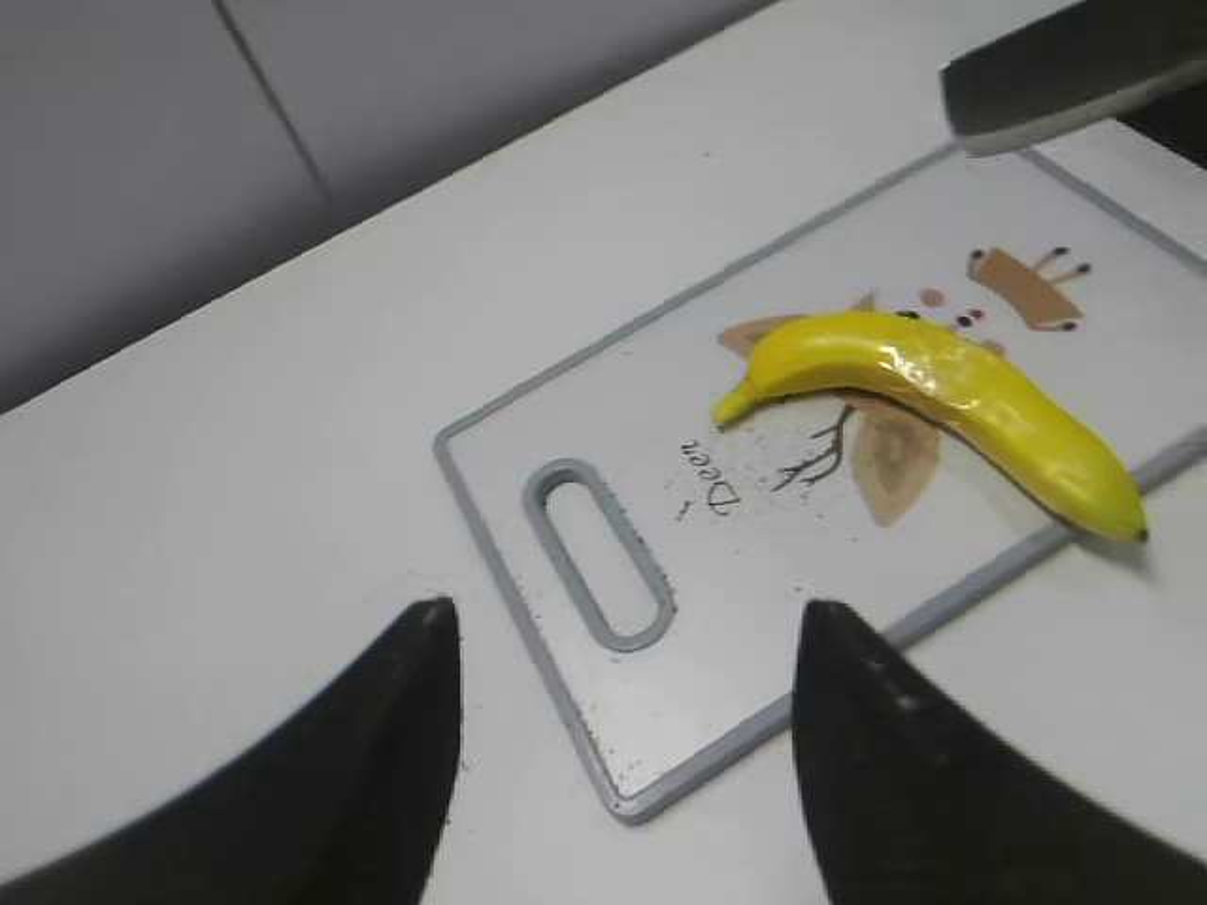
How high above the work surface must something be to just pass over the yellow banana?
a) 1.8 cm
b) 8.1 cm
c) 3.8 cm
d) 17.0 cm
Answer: c
